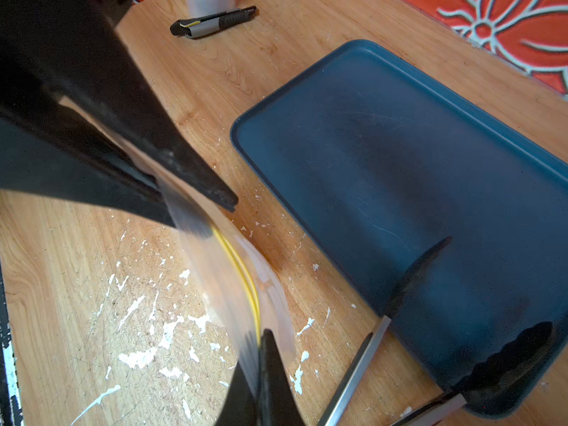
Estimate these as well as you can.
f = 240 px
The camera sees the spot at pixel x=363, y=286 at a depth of 25.5 centimetres.
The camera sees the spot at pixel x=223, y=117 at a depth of 34.0 centimetres.
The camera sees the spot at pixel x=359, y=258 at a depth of 26.5 centimetres.
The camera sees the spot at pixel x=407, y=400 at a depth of 22.6 centimetres.
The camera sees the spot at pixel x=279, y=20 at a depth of 42.4 centimetres.
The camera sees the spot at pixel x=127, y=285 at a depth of 25.0 centimetres.
